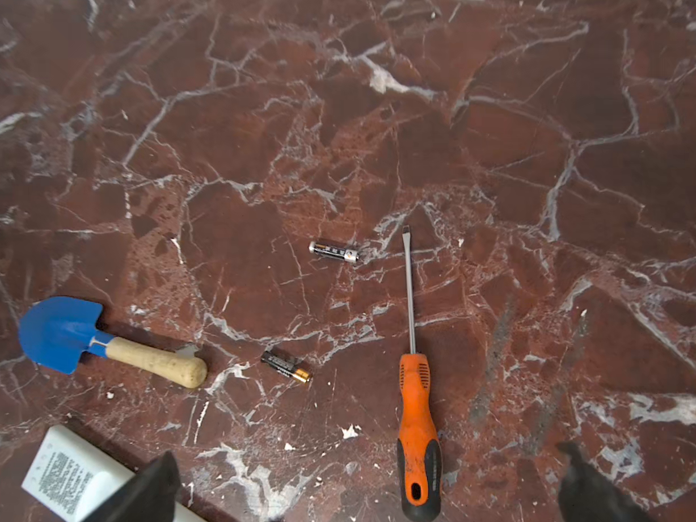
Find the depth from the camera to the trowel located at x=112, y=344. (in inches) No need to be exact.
Around 13 in.

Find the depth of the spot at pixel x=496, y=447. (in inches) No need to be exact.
Around 11 in.

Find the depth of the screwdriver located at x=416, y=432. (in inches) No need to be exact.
Around 10 in.

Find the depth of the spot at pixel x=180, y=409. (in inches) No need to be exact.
Around 13 in.

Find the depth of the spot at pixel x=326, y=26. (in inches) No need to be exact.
Around 15 in.

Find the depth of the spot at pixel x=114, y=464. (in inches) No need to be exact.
Around 13 in.

